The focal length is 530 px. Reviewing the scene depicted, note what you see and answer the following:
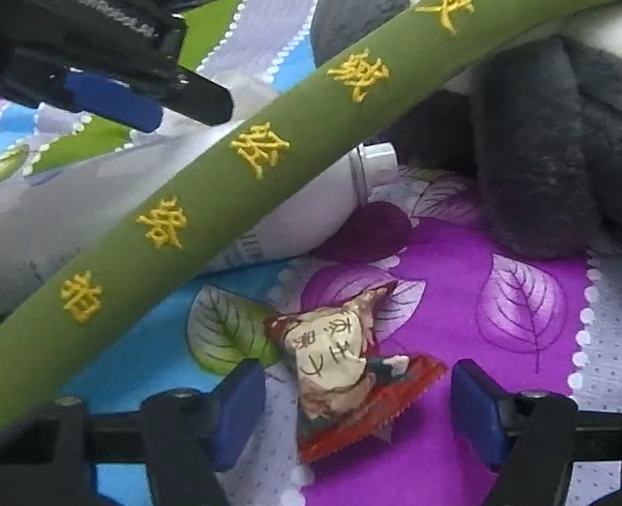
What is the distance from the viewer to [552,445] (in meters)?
0.078

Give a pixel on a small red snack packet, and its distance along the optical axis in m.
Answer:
(350, 374), 0.150 m

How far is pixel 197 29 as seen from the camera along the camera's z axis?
37.8cm

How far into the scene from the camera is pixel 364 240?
0.220 meters

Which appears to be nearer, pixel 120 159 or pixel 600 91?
pixel 600 91

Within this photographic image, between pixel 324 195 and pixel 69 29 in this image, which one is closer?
pixel 69 29

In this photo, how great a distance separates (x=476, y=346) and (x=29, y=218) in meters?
0.186

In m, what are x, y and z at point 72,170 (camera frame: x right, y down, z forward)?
(-0.102, -0.034, 0.204)

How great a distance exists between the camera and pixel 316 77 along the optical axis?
15.9 centimetres

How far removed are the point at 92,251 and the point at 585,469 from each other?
17.6 cm

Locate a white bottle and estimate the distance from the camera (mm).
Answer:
(308, 212), 199 mm

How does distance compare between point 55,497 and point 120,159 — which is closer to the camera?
point 55,497

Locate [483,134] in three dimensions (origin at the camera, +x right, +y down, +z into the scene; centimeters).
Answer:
(6.6, -4.6, 18.9)

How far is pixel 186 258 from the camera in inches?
6.29

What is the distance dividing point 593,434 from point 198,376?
0.458 feet

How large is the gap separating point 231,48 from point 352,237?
0.212 meters

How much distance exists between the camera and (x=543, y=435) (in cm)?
8.2

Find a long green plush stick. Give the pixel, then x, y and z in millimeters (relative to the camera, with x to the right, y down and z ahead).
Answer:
(315, 127), at (1, -38, 155)

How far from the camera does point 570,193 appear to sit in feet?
0.580

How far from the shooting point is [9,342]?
161 mm
